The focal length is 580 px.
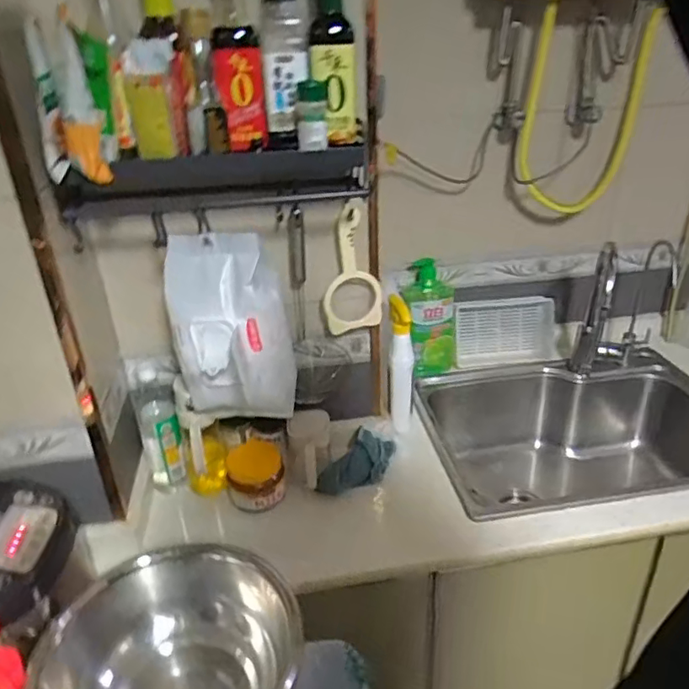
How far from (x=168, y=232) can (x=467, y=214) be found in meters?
0.689

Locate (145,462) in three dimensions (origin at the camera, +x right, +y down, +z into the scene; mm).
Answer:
(-342, 203, 990)

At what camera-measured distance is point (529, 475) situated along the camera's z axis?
137.0 cm

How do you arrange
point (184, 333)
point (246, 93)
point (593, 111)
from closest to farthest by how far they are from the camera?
point (246, 93) < point (184, 333) < point (593, 111)

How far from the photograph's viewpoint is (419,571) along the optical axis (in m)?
0.838

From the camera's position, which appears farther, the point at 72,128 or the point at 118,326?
the point at 118,326

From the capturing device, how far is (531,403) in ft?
4.310

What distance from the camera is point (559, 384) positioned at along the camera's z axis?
1.245 metres

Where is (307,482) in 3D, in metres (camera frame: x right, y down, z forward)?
(-0.063, 0.232, 0.967)

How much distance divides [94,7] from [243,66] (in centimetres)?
17.4

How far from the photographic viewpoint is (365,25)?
753mm

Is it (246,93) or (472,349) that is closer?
(246,93)

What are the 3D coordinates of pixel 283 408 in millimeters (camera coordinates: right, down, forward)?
(-90, 95, 849)

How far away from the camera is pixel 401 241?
1303 millimetres

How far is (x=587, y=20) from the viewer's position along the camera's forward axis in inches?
37.94

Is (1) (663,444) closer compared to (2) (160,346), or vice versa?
(2) (160,346)

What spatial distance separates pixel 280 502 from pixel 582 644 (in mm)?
517

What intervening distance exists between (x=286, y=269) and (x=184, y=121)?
27.1cm

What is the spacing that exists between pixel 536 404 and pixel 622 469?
0.237 m

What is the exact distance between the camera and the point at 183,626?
0.719 m

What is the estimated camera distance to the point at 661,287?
1293mm

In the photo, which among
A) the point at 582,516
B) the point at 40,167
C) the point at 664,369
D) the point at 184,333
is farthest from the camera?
the point at 664,369

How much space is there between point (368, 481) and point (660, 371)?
69.8 centimetres
